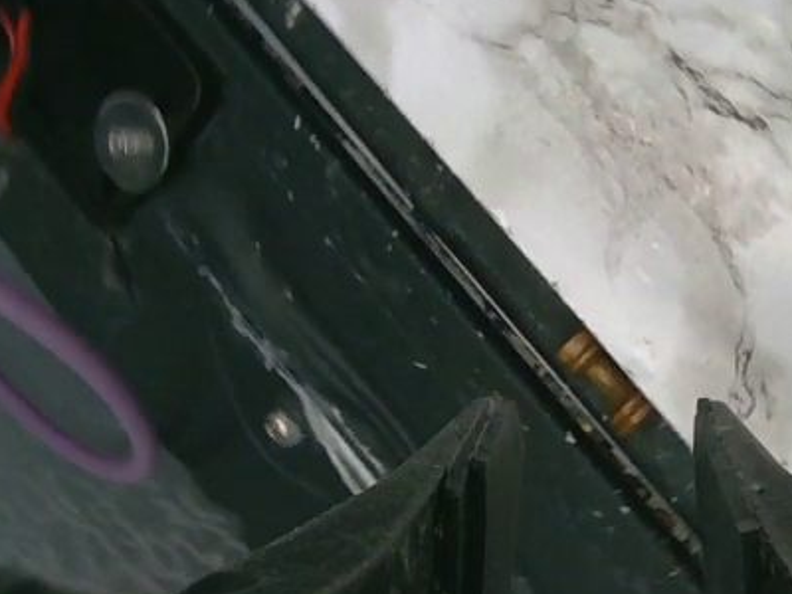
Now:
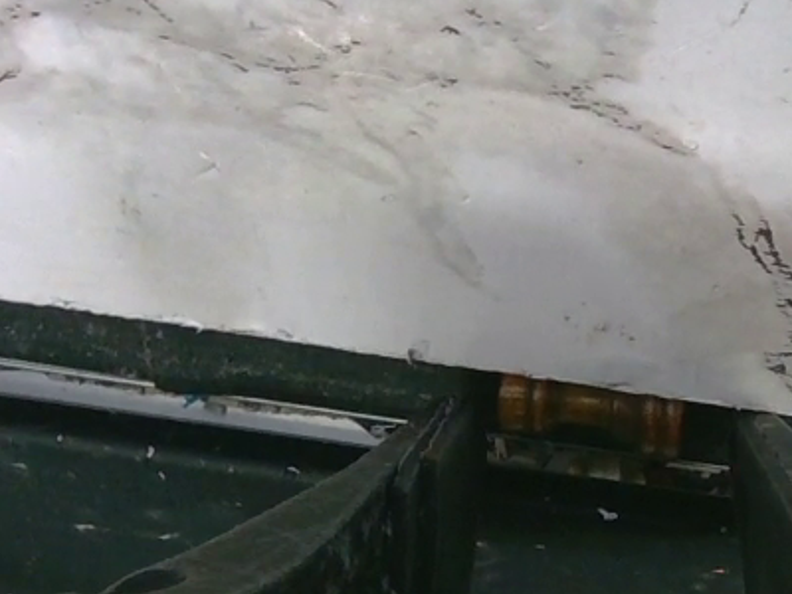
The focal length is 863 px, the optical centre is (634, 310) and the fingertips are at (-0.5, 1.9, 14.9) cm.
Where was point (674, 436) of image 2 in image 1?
[633, 422]
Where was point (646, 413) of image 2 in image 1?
[628, 404]
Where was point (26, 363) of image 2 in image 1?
[364, 148]
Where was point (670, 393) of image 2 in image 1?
[651, 396]
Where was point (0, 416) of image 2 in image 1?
[347, 166]
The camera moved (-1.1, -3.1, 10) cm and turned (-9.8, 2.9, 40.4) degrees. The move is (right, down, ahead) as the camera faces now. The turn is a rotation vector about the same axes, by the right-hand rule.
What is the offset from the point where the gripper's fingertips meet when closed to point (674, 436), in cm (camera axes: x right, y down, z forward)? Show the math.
Match in image 1: (633, 422)
Lens distortion: small
Without the rotation = (633, 422) rotated by (9.8, -2.9, -40.4) degrees = (615, 275)
Disparity in y = 275 - 436 = -161 px
Pixels from centre = 275 - 310 = -35 px
Depth = (focal length * move down - pixels from centre * move ahead) / disparity = (863 * (-3.1) - (-35) * 10) / (-161) = (-2675.3 - (-350)) / (-161) = -2325.3 / (-161) = 14.4 cm
Right of the camera = (x - centre x) * depth / focal length = (674 - 634) * 14.4 / 863 = 0.7 cm
Down from the camera = (y - centre y) * depth / focal length = (436 - 310) * 14.4 / 863 = 2.1 cm
From the fingertips = (right, down, depth) - fingertips = (0.7, 2.1, 14.4) - (-0.5, 1.9, 14.9) = (1.2, 0.2, -0.5) cm
Between the fingers? yes
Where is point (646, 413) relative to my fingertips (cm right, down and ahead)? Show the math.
Match in image 1: (628, 404)
Lens distortion: small
Without the rotation = (628, 404) rotated by (9.8, -2.9, -40.4) degrees = (600, 264)
Disparity in y = 264 - 413 = -149 px
Pixels from centre = 264 - 310 = -46 px
Depth = (focal length * move down - pixels from centre * move ahead) / disparity = (863 * (-3.1) - (-46) * 10) / (-149) = (-2675.3 - (-460)) / (-149) = -2215.3 / (-149) = 14.9 cm
Right of the camera = (x - centre x) * depth / focal length = (646 - 634) * 14.9 / 863 = 0.2 cm
Down from the camera = (y - centre y) * depth / focal length = (413 - 310) * 14.9 / 863 = 1.8 cm
From the fingertips = (right, down, depth) - fingertips = (0.2, 1.8, 14.9) - (-0.5, 1.9, 14.9) = (0.7, -0.1, 0.0) cm
Between the fingers? yes
